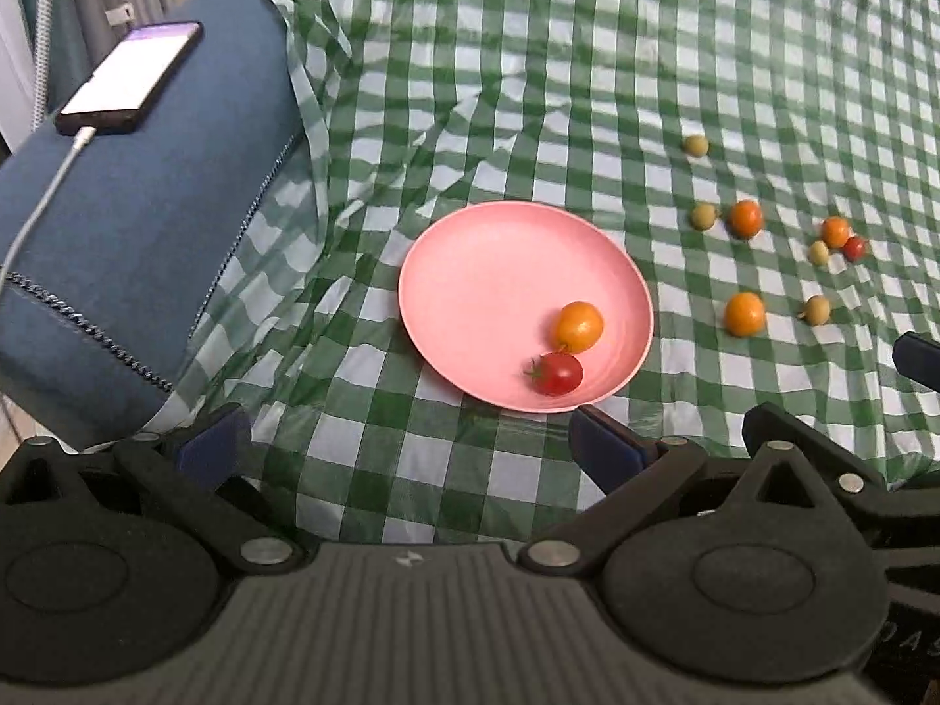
To be placed on the orange kumquat-like fruit at (579, 326), does the phone at (130, 76) have to go down or up in the frame?
Answer: down
relative to the phone at (130, 76), is the red cherry tomato at (558, 374) left or right in the picture?
Answer: right
With the pink plate at (479, 272) as the reference, is the green-checked cloth at (558, 16) down or up on screen?
Answer: up
Which vertical direction in the frame gets the green-checked cloth at (558, 16) over to the red cherry tomato at (558, 374)?
Answer: down
On screen, must the red cherry tomato at (558, 374) move down or up to reach the blue cushion at (117, 259)?
Answer: up
